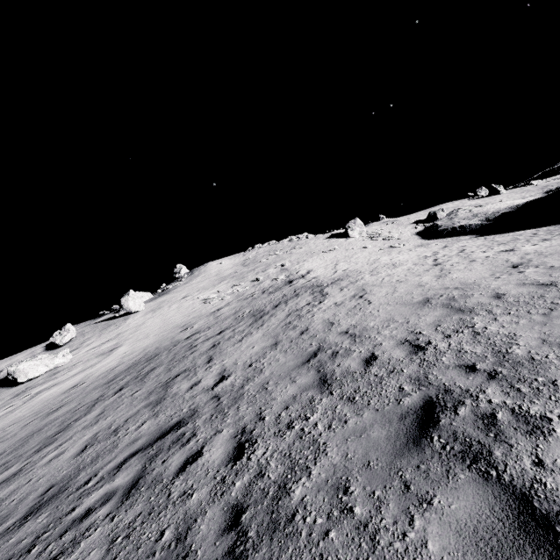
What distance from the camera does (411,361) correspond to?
18.3 feet

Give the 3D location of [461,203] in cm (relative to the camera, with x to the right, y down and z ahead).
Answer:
(4341, -1831, 6736)

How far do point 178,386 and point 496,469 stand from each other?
8.96 metres

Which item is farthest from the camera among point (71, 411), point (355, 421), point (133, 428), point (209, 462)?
point (71, 411)

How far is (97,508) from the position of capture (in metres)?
4.88

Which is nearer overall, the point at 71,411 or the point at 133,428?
the point at 133,428

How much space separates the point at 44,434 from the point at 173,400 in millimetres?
5947

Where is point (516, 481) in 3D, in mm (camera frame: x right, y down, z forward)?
(2169, 1851, 2574)

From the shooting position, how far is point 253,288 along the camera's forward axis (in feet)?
93.5

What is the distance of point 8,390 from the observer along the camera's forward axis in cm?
1909

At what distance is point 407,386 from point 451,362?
0.94m

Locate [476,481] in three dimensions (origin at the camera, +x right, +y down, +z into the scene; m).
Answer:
(1.90, 1.95, 2.72)

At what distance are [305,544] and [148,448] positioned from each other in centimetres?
487

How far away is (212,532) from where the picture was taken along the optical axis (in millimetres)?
3433

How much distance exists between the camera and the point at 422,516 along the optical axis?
260 cm

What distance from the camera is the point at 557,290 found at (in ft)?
21.3

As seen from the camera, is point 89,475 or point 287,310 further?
point 287,310

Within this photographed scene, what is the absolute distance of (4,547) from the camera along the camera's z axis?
16.0ft

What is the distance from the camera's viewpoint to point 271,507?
11.3ft

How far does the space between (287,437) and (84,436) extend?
7.56 metres

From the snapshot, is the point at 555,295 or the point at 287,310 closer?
the point at 555,295

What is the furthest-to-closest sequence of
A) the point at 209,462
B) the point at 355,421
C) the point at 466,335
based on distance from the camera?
the point at 466,335, the point at 209,462, the point at 355,421

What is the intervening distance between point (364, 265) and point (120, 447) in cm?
2041
